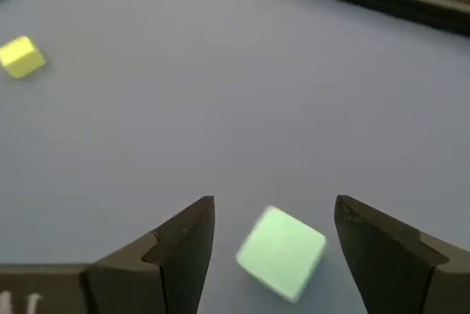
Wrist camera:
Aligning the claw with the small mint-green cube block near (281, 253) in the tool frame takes 0.4 cm right and 2.3 cm down.
